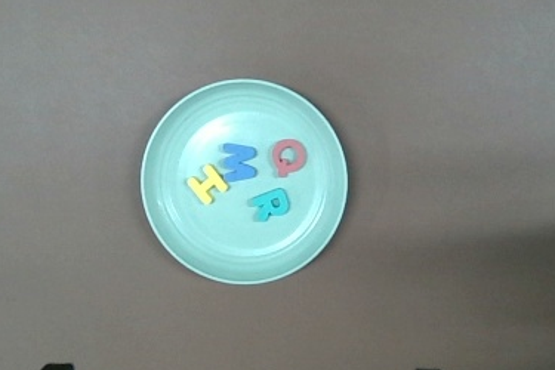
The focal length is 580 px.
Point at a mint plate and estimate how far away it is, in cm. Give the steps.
Pixel: (204, 234)
Endpoints: (171, 254), (318, 108)
Size in the image = √((318 - 171)² + (254 - 108)²) = 207 px
Real size ≈ 20.3 cm
Distance = focal length · real size / size in the image = 580 · 20.3 / 207 = 56.9 cm
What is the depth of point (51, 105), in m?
0.570
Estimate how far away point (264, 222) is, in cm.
57.6
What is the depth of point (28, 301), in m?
0.593
